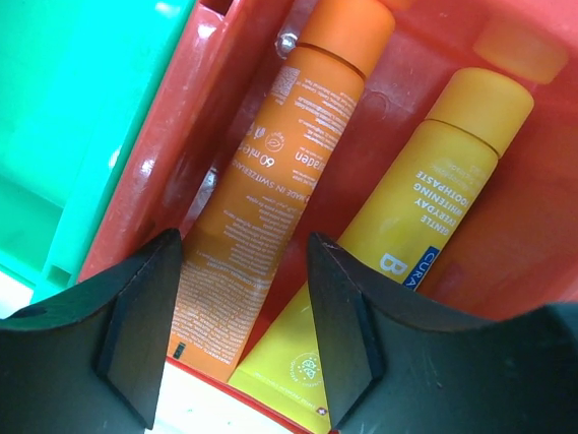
Give the horizontal offset in the image from the fingertips to the orange tapered plastic toothpaste tube seen at (x=236, y=243). I need it in cm. Format: JSON Positive means right.
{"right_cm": -0.2}
Is the green plastic bin seen at (x=53, y=40) still farther away than 18cm along the line the tool tip is pointing? Format: JSON
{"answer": false}
From the wrist camera, does the red plastic bin seen at (x=509, y=261) show up left or right of the gripper? Format: JSON
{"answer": "right"}
For alignment with the green plastic bin seen at (x=53, y=40), what lateral step should the arm take, in cm? Format: JSON Positive means right.
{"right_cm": -8.3}
